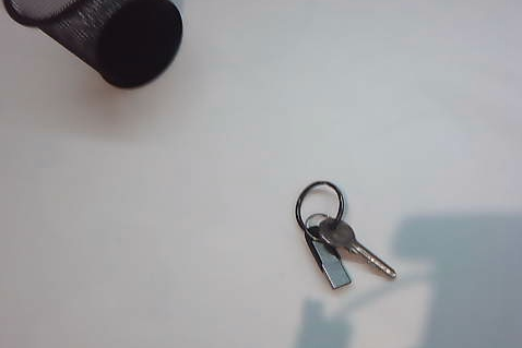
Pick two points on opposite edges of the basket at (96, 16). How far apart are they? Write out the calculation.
Actual size ~ 11.2 cm
Edges: (35, 28), (182, 28)
Apparent size = 182 - 35 = 147 px
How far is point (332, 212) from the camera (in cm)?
31.7
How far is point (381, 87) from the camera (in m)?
0.32
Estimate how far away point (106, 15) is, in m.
0.34
